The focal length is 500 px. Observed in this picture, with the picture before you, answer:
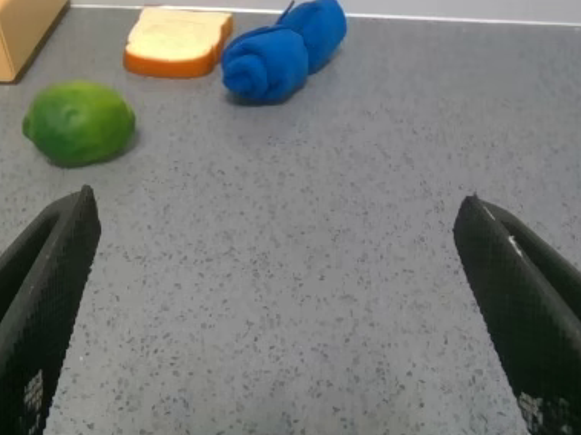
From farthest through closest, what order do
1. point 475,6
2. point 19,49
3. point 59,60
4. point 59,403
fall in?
point 475,6, point 59,60, point 19,49, point 59,403

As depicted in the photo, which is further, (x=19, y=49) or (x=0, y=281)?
(x=19, y=49)

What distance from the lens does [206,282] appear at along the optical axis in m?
0.321

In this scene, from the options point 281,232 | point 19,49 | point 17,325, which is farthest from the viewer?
point 19,49

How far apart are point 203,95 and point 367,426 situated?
1.134 feet

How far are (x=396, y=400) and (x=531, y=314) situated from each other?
197 millimetres

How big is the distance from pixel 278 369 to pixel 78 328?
122 mm

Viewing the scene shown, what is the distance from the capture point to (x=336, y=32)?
21.15 inches

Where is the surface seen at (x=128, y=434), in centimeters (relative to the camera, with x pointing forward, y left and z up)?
(24.5, 8.4, -11.2)

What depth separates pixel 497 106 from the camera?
51.7 centimetres

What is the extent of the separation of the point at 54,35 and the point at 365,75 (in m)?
0.359

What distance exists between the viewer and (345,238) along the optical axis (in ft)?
1.190

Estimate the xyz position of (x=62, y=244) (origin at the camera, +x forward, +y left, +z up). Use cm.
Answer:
(9.8, 4.7, -0.5)

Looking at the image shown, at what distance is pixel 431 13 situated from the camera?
66.6cm

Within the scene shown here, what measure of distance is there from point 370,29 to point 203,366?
0.497 m

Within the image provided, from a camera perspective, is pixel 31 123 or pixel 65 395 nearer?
pixel 65 395

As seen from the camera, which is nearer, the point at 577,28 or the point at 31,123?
the point at 31,123

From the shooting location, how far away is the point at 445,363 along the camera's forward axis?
0.968 ft

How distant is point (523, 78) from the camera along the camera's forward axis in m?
0.562

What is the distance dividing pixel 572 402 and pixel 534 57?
0.610 metres

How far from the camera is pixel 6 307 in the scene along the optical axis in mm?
87

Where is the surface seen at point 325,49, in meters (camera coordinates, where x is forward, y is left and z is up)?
(0.531, -0.035, 0.175)

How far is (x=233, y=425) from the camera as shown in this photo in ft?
0.836
